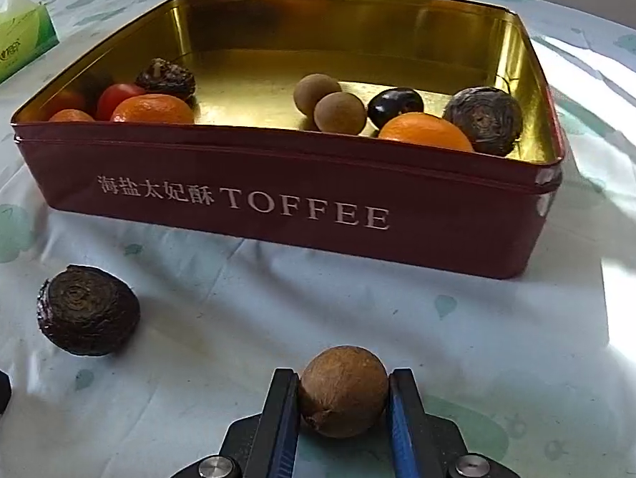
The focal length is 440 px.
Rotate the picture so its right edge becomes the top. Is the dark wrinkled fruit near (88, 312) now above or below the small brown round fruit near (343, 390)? below
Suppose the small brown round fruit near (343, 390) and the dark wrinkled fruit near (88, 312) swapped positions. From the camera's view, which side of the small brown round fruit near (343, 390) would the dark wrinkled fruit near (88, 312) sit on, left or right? right
